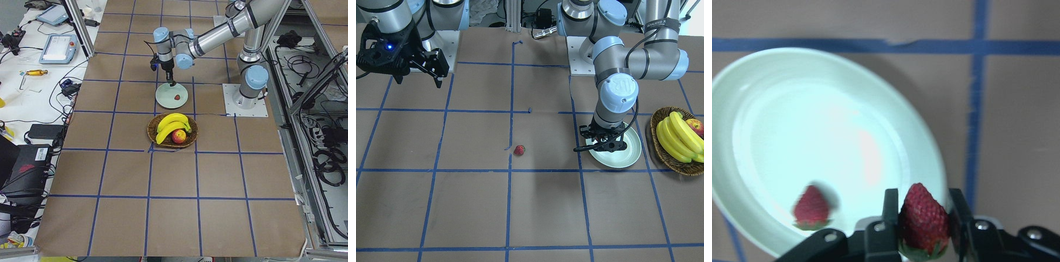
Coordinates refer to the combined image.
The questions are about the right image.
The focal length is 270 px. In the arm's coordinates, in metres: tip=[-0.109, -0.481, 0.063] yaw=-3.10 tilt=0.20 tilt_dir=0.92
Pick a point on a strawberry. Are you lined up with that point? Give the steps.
Strawberry: at (922, 219)
Spot straight below the gripper: (924, 206)
Offset right in the picture ≈ 0.000 m
Offset up in the picture ≈ 0.008 m, after correcting for the viewing angle (in raw pixels, the point is below the landing spot)
Picture right, in the arm's axes = (cos(yaw), sin(yaw)) = (cos(-3.10), sin(-3.10)) = (-0.999, -0.042)
Picture up, in the arm's axes = (-sin(yaw), cos(yaw)) = (0.042, -0.999)
Move = offset right × picture right + offset up × picture up = 0.000 × (-0.999, -0.042) + 0.008 × (0.042, -0.999) = (0.000, -0.008) m
New position = tip + move = (-0.109, -0.481) + (0.000, -0.008) = (-0.109, -0.489) m
Distance to move = √(0.000² + (-0.008)²) = 0.008 m
Lined up (within 0.02 m)? 0.008 < 0.02, so yes
